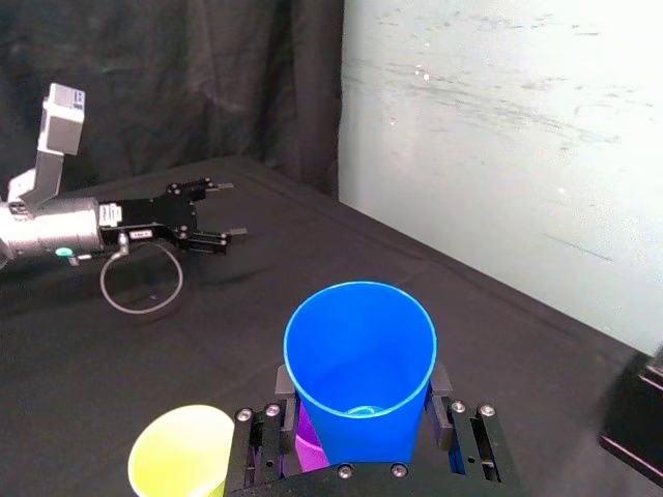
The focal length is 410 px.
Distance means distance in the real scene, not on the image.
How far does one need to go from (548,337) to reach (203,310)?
1.297 ft

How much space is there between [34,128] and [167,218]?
46.2 centimetres

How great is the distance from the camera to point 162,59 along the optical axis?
0.765 meters

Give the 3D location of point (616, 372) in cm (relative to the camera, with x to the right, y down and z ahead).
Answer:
(28.4, 11.8, 40.8)

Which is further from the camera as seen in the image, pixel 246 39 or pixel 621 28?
pixel 246 39

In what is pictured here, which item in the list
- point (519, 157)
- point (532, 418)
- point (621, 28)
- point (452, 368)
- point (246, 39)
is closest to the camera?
point (532, 418)

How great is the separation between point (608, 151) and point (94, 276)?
0.763 metres

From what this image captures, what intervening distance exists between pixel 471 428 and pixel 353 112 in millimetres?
970

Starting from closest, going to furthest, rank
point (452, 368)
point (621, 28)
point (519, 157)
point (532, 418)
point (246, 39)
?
point (532, 418), point (452, 368), point (621, 28), point (519, 157), point (246, 39)

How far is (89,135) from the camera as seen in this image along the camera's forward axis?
754 millimetres

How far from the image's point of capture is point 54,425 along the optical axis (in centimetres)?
35.0

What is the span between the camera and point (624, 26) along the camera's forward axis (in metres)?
0.551

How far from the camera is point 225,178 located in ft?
2.710

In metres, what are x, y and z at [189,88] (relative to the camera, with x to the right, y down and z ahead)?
(-0.295, -0.336, 0.818)

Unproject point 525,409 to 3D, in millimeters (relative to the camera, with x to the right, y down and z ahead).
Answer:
(174, 141, 370)

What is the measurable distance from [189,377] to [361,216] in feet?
1.291

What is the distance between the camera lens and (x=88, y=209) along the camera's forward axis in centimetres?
41.0

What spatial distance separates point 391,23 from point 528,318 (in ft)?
2.204

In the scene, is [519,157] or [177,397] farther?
[519,157]

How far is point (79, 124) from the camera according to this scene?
1.065 ft

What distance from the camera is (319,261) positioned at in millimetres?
574

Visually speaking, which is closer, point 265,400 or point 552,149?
point 265,400

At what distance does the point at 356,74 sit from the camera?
0.968m
